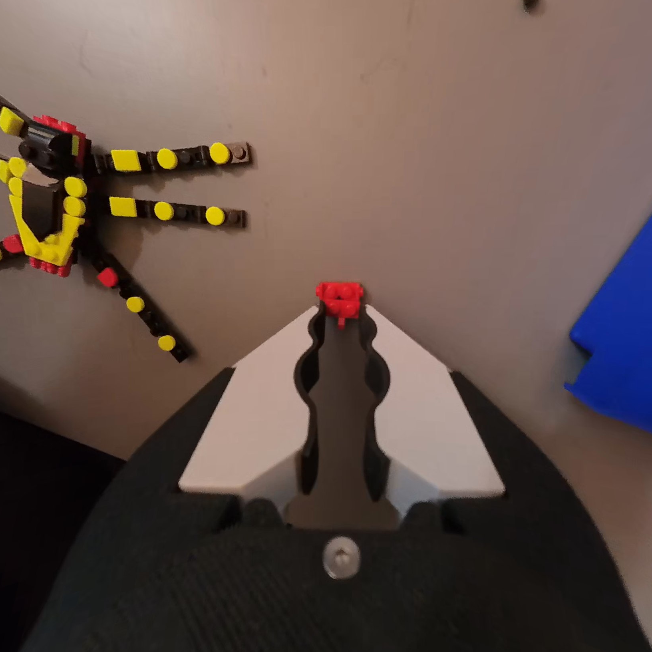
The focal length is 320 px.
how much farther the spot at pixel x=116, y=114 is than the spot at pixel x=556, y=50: 0.028 m
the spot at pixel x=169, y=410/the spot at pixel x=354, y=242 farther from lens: The spot at pixel x=169, y=410
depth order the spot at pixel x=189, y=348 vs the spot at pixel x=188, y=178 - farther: The spot at pixel x=189, y=348
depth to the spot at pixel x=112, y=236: 0.169 m
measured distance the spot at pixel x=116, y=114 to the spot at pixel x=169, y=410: 0.150 m
